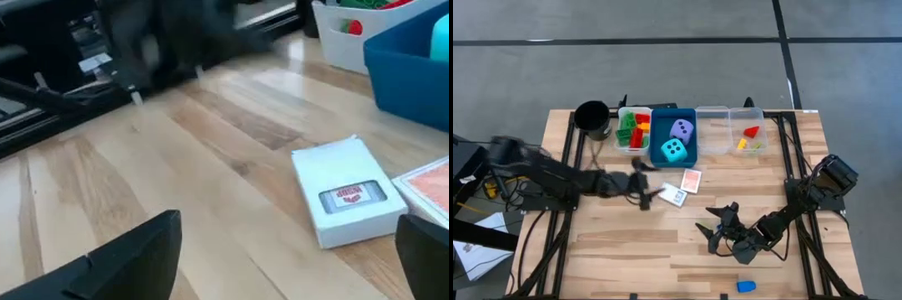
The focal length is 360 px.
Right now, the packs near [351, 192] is 16 cm from the gripper tips.
